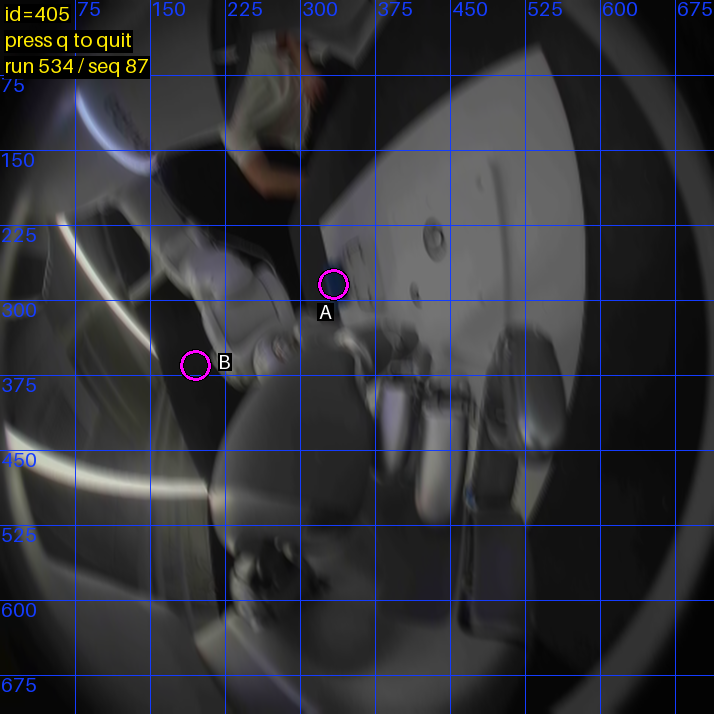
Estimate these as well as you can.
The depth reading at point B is 0.842 m.
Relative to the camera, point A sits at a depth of 0.321 m.
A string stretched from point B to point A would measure 0.986 m.
